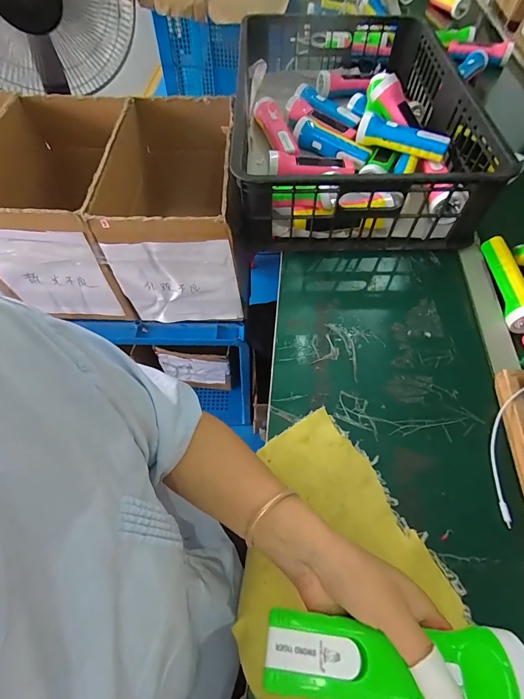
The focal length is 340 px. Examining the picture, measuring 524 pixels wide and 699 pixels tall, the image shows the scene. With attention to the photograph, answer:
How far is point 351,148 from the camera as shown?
644 millimetres

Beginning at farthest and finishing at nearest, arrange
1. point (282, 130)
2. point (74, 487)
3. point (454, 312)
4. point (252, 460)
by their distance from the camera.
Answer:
1. point (282, 130)
2. point (454, 312)
3. point (252, 460)
4. point (74, 487)

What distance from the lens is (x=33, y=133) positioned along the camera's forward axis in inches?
28.47

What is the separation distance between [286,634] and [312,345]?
326mm

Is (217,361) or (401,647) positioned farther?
(217,361)

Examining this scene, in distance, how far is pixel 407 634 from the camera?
210 millimetres

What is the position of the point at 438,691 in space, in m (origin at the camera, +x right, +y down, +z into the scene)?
(0.098, 0.190, 0.192)

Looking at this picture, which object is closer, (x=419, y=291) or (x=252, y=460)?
(x=252, y=460)

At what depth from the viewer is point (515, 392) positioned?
1.366 ft

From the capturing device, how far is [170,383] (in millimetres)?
347

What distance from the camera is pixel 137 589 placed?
9.02 inches

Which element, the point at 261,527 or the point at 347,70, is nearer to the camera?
the point at 261,527

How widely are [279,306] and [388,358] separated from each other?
17.4 cm

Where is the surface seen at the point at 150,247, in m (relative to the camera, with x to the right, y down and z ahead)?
(-0.175, -0.162, 0.540)

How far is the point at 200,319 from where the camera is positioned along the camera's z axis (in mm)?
710

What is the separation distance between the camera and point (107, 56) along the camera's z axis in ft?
2.499

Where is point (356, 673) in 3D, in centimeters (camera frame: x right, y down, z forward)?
(5.7, 19.6, 20.9)

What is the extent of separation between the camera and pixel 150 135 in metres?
0.723

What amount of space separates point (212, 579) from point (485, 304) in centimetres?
52.2

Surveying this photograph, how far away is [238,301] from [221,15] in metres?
1.000

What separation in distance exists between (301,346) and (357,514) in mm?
219

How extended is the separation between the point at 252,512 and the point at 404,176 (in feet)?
1.482

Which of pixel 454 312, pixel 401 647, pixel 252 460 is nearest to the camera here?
pixel 401 647
